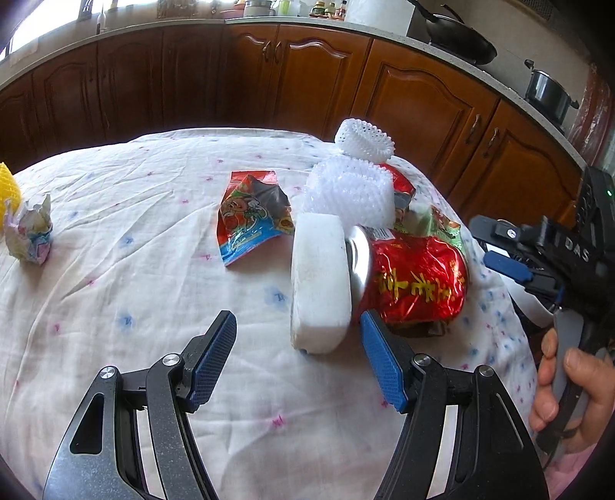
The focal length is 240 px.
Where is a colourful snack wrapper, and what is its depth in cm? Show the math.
Pixel: (250, 215)
Edge pixels: (216, 226), (284, 192)
Apparent size = sqrt((284 - 216)^2 + (226 - 192)^2) = 76 px
Real size ≈ 6.1 cm
Depth = focal length * real size / apparent size = 240 * 6.1 / 76 = 19.3 cm
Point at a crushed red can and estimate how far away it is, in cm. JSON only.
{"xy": [415, 283], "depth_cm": 13.2}
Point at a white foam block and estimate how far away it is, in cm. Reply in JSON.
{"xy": [321, 285], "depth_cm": 11.8}
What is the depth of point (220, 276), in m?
0.163
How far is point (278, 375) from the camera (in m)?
0.128
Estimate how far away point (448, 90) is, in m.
0.470
